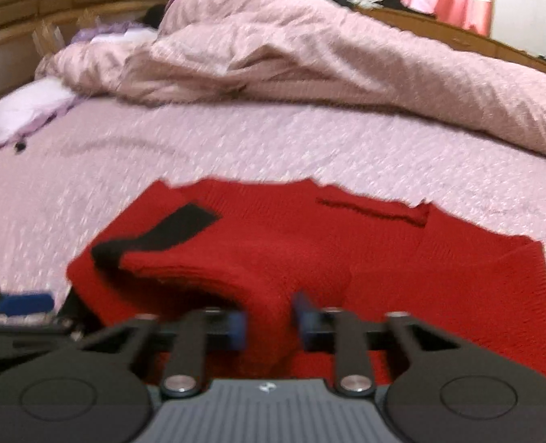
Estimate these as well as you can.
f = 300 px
What's the depth to pixel 429,95 in millimetres? Digits only.
512
Let me know the depth of pixel 318,328. Use millimetres. Digits only.
89
Give me the range from the camera to pixel 56,242. Use millimetres. Digits only.
263
